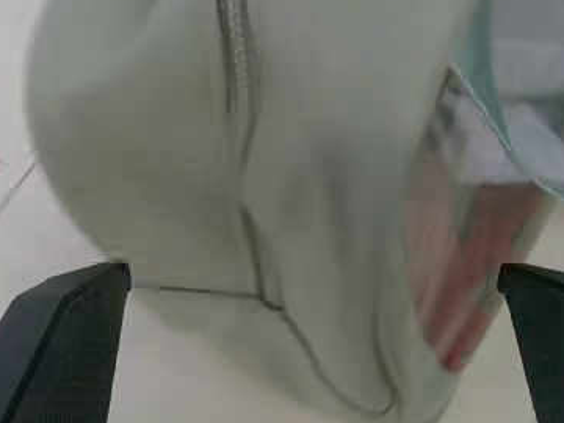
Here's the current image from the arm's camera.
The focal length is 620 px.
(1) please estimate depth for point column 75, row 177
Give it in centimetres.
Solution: The camera is separated from point column 75, row 177 by 11.0 centimetres.
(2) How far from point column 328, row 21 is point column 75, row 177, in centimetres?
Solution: distance from point column 75, row 177 to point column 328, row 21 is roughly 5.2 centimetres
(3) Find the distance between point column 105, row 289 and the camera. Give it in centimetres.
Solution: Measured from the camera, point column 105, row 289 is 10.0 centimetres away.
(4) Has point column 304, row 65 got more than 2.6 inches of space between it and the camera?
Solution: yes
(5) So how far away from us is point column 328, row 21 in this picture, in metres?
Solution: Point column 328, row 21 has a depth from the camera of 0.089 metres.
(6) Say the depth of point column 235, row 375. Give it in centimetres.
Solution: The camera is separated from point column 235, row 375 by 20.4 centimetres.
